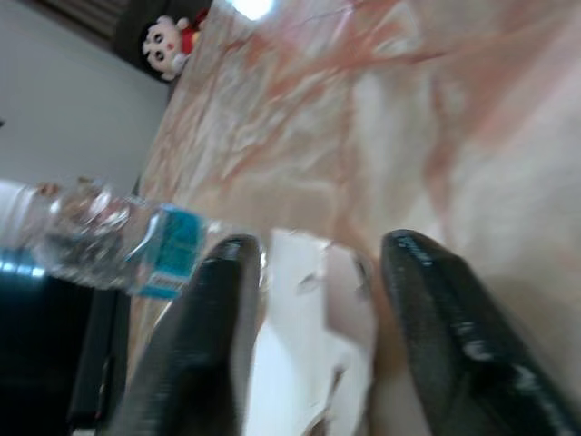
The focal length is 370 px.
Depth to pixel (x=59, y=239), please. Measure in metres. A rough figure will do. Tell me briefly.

I'd estimate 0.18 m.

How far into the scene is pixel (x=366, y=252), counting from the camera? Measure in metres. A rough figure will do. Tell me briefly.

Estimated at 0.16 m.

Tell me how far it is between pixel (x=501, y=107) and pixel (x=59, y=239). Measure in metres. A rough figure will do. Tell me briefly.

Somewhere around 0.20 m.

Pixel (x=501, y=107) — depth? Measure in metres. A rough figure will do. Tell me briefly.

About 0.12 m from the camera.

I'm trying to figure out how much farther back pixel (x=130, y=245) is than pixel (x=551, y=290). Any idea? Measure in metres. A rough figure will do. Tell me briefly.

Around 0.09 m, I think.

